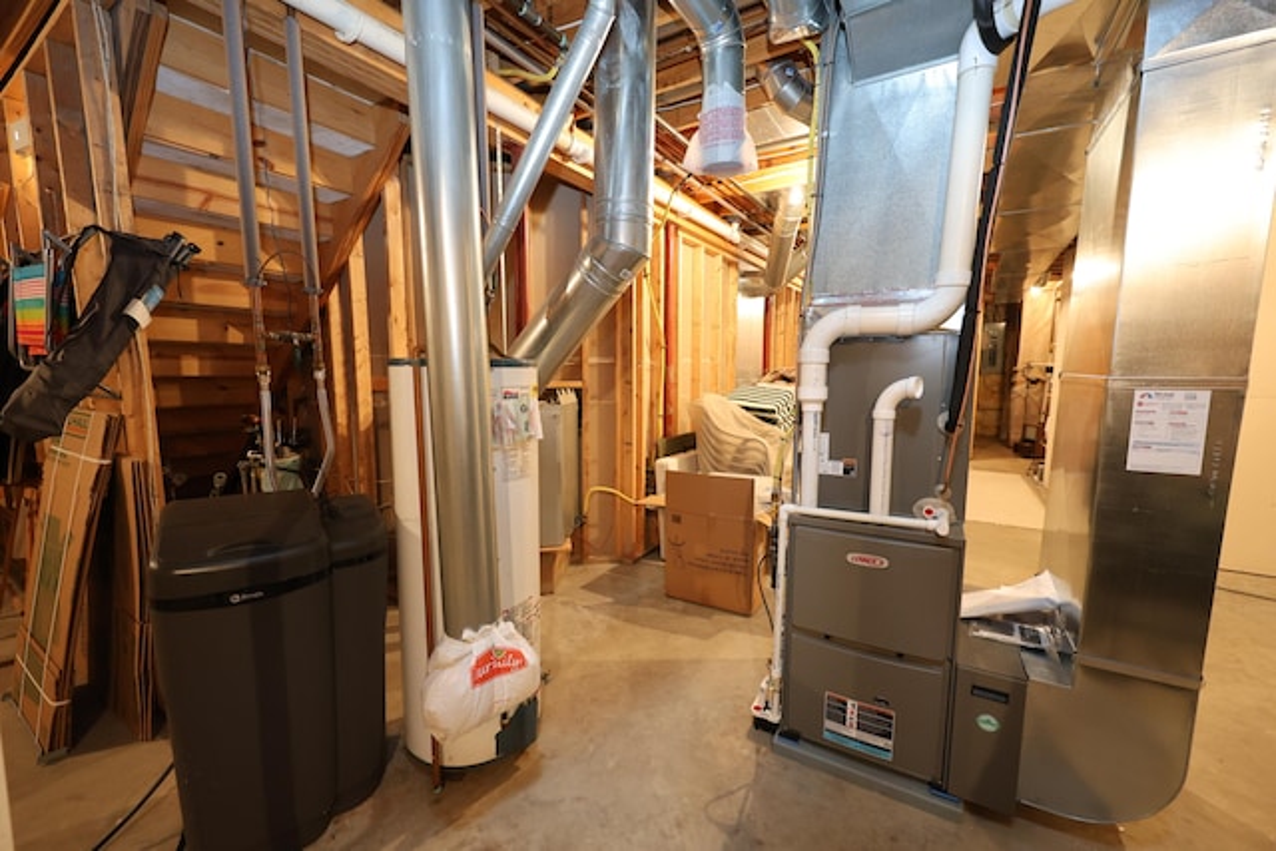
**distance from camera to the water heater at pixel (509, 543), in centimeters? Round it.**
I'd estimate 206 centimeters.

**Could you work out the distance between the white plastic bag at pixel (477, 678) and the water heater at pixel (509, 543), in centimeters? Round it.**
approx 52 centimeters

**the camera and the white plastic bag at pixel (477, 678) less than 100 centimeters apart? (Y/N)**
N

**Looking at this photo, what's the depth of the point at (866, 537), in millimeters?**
Roughly 1934 millimeters from the viewpoint.

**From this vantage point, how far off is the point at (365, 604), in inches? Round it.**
71 inches, roughly.

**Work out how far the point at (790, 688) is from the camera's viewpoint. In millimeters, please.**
The depth is 2110 millimeters.

